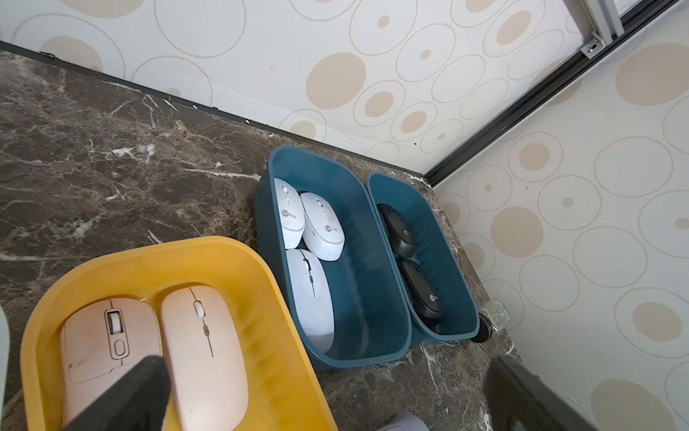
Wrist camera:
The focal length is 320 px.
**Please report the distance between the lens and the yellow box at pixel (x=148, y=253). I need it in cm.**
22.3 cm

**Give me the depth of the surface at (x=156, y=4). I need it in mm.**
335 mm

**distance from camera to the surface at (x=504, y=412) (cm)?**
9.3 cm

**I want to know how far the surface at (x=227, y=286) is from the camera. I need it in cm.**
29.7 cm

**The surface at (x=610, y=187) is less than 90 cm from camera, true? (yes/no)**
Yes

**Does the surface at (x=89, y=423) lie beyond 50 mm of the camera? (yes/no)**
Yes

